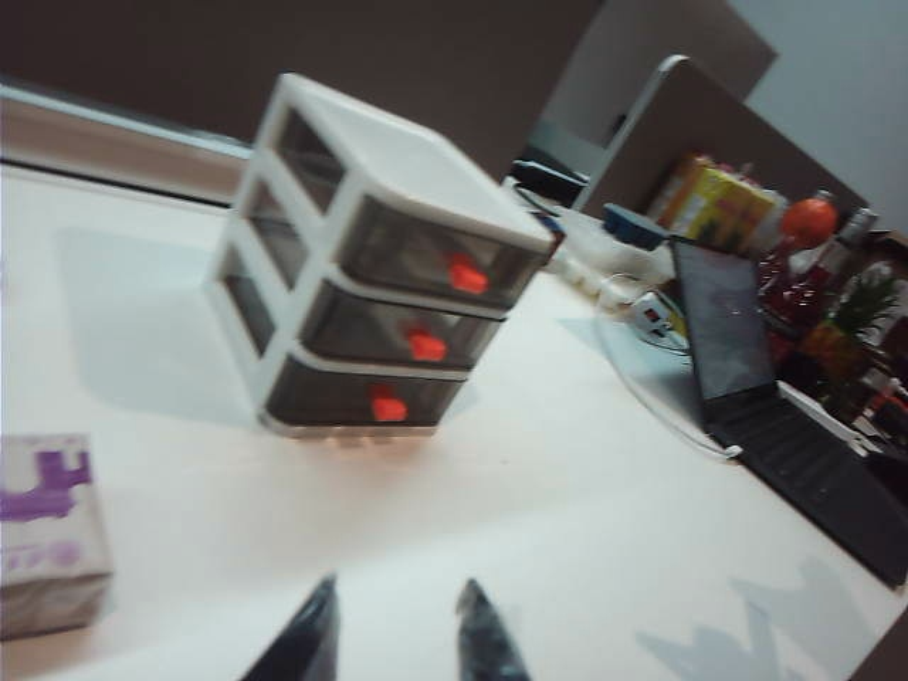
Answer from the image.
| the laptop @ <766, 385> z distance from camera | 871 millimeters |
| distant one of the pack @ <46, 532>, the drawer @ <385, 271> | The drawer |
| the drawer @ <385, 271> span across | 40 millimeters |
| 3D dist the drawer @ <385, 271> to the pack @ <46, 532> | 186 millimeters |
